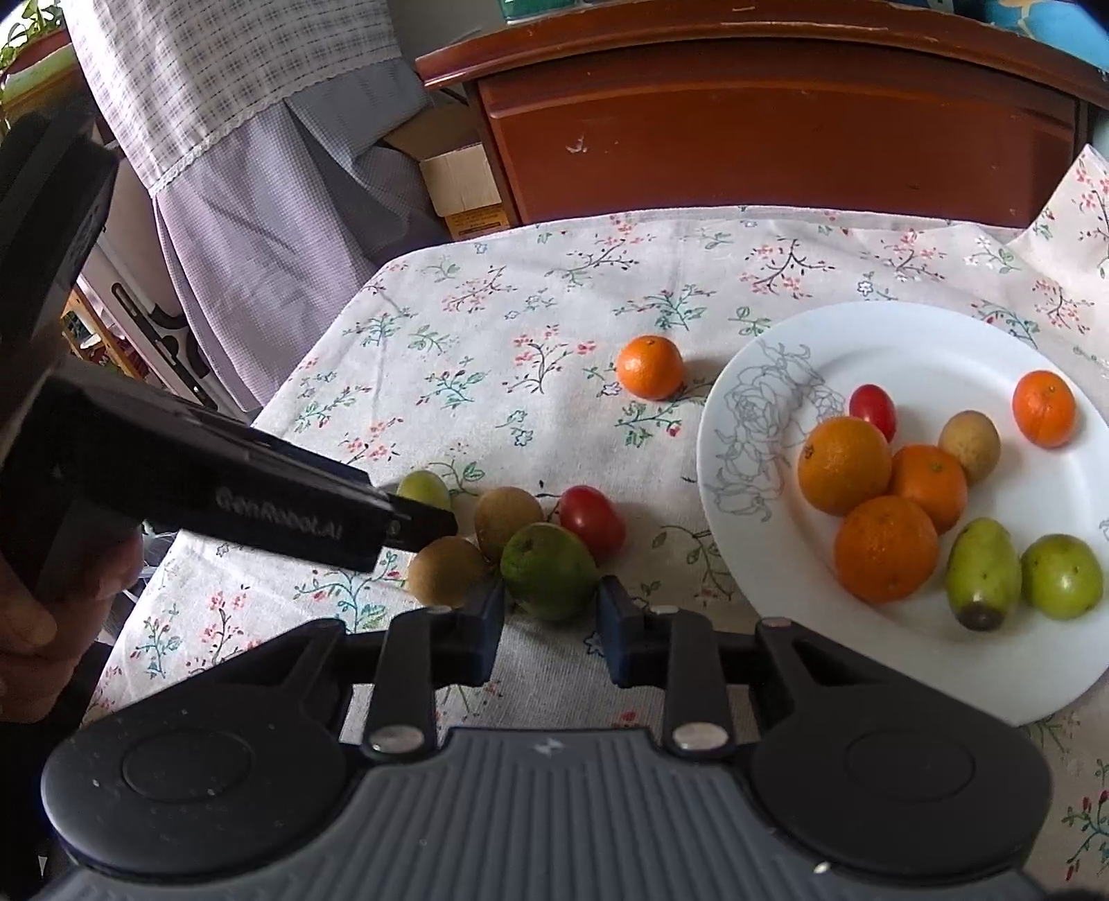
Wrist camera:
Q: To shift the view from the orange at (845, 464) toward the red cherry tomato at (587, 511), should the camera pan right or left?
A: left
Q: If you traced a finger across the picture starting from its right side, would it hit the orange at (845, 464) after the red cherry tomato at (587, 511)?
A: no
